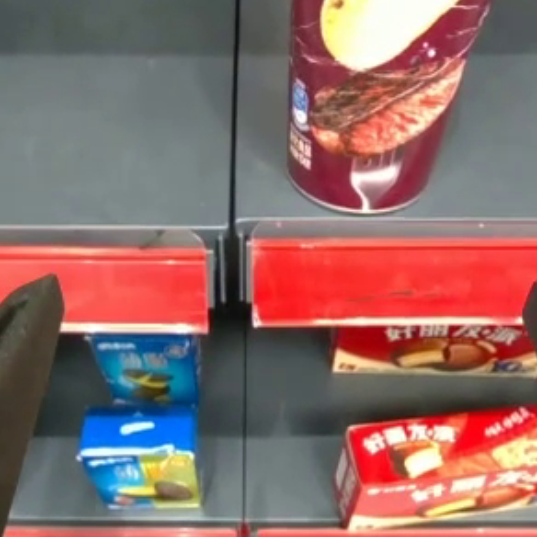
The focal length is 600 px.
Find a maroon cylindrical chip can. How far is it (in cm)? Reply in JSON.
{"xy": [381, 37], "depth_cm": 21.5}
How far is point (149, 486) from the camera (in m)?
0.58
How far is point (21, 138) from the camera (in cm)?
30.8
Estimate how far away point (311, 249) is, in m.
0.28
